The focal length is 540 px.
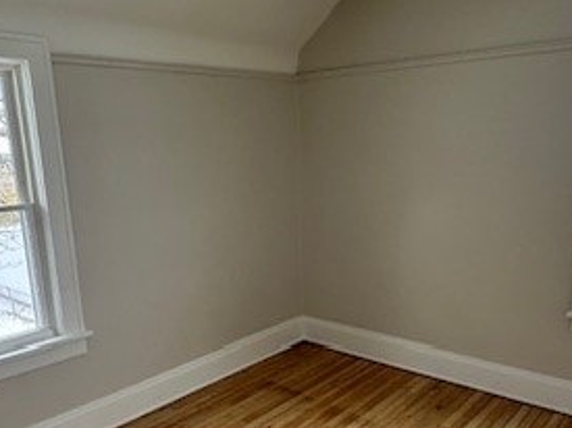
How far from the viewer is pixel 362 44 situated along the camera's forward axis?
350cm

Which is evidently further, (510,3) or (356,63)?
(356,63)

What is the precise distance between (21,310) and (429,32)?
8.81 ft

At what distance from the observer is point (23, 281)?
2.67 meters

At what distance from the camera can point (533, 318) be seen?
296 centimetres

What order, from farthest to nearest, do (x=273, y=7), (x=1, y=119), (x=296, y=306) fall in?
(x=296, y=306)
(x=273, y=7)
(x=1, y=119)

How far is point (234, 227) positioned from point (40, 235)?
1.24 meters

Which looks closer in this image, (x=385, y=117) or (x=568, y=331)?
(x=568, y=331)

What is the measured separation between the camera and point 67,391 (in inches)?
108

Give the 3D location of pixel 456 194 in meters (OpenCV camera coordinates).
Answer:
(1.03, -0.10, 3.20)

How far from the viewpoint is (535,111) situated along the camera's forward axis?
285 centimetres

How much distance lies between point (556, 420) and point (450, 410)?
562mm

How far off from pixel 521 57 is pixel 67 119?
234 cm

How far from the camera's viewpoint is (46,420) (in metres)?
2.65

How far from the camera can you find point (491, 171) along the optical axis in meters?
3.04

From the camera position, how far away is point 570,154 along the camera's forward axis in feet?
9.04

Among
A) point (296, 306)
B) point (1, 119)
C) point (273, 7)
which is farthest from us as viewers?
point (296, 306)

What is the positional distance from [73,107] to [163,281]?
107 centimetres

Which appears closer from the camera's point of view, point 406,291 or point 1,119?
point 1,119

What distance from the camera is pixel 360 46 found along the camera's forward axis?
11.5 feet

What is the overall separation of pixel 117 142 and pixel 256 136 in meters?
1.02

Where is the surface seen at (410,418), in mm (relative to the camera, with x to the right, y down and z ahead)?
(705, 1159, 2885)

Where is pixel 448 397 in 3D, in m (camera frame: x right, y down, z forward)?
(0.99, 1.12, 3.11)
